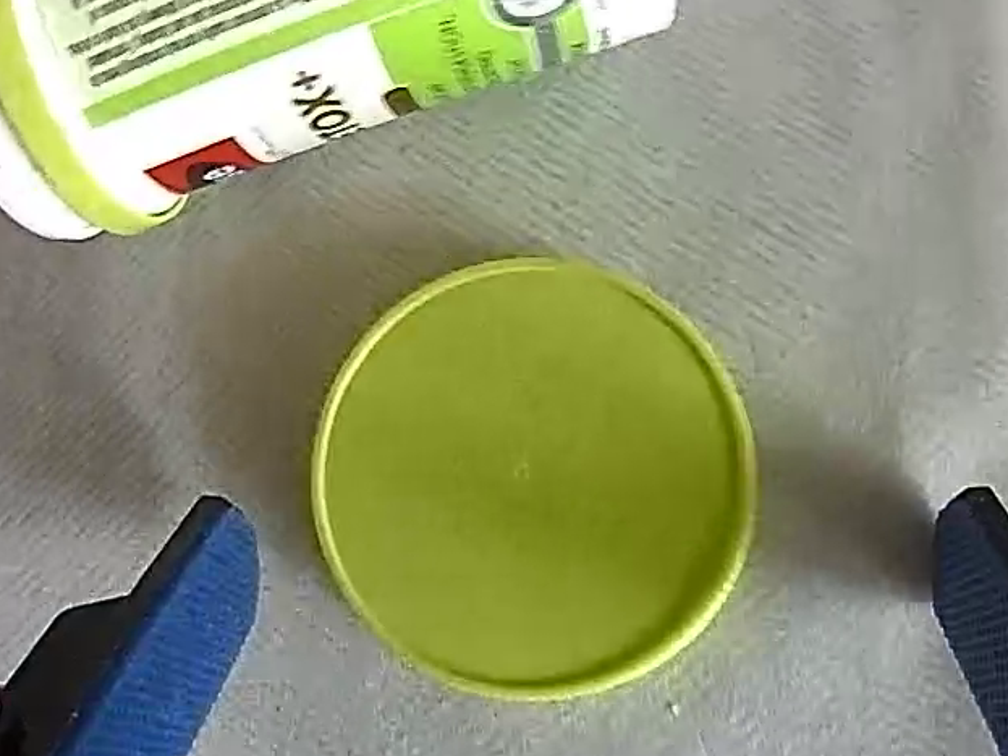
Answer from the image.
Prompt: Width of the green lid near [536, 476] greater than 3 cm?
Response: Yes

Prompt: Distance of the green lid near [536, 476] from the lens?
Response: 11.7 cm

